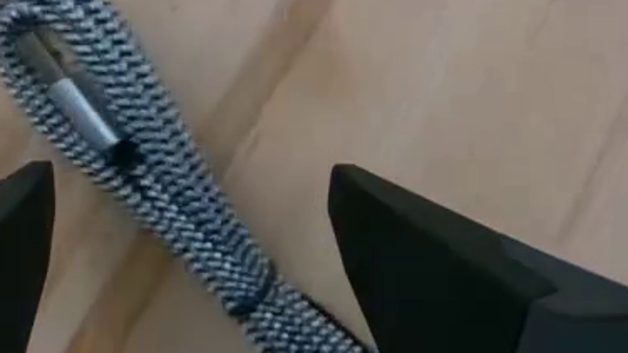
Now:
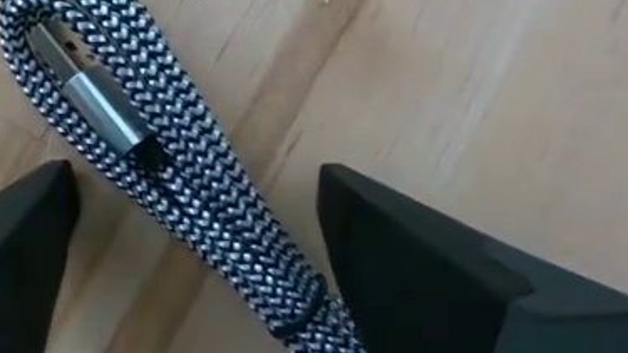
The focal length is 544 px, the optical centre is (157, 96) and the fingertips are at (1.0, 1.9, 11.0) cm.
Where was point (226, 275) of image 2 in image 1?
[190, 261]
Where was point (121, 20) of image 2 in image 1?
[104, 33]
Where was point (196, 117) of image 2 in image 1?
[168, 121]
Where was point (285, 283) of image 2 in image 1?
[241, 268]
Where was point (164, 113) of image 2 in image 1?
[140, 116]
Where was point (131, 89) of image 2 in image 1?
[110, 94]
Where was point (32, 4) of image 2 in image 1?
[24, 15]
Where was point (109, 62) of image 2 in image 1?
[92, 70]
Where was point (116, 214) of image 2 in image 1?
[92, 207]
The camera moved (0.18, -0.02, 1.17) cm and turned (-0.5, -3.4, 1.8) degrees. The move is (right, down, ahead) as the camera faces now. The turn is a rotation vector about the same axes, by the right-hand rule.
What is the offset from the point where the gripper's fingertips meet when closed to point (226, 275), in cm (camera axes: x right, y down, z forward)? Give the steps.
In image 1: (190, 261)
Lens distortion: small
Without the rotation = (190, 261) rotated by (0.5, 3.4, -1.8) degrees = (228, 255)
Disparity in y = 255 − 275 = -20 px
Pixels from centre = 255 − 96 = 159 px
Depth = (focal length × move down − pixels from centre × move ahead) / disparity = (544 × (-0.02) − 159 × 1.17) / (-20) = (-10.88 − 186.03) / (-20) = -196.91 / (-20) = 9.8 cm
Right of the camera = (x − centre x) × depth / focal length = (226 − 157) × 9.8 / 544 = 1.2 cm
Down from the camera = (y − centre y) × depth / focal length = (275 − 96) × 9.8 / 544 = 3.2 cm
From the fingertips = (right, down, depth) − fingertips = (1.2, 3.2, 9.8) − (1.0, 1.9, 11.0) = (0.2, 1.3, -1.2) cm
Between the fingers? yes
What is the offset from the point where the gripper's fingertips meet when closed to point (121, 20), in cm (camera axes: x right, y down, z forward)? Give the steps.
In image 1: (104, 33)
Lens distortion: small
Without the rotation = (104, 33) rotated by (0.5, 3.4, -1.8) degrees = (134, 30)
Disparity in x = 134 − 121 = 13 px
Pixels from centre = 134 − 157 = -23 px
Depth = (focal length × move right − pixels from centre × move ahead) / disparity = (544 × 0.18 − (-23) × 1.17) / 13 = (97.92 − (-26.91)) / 13 = 124.83 / 13 = 9.6 cm
Right of the camera = (x − centre x) × depth / focal length = (121 − 157) × 9.6 / 544 = -0.6 cm
Down from the camera = (y − centre y) × depth / focal length = (20 − 96) × 9.6 / 544 = -1.3 cm
From the fingertips = (right, down, depth) − fingertips = (-0.6, -1.3, 9.6) − (1.0, 1.9, 11.0) = (-1.6, -3.2, -1.4) cm
Between the fingers? no
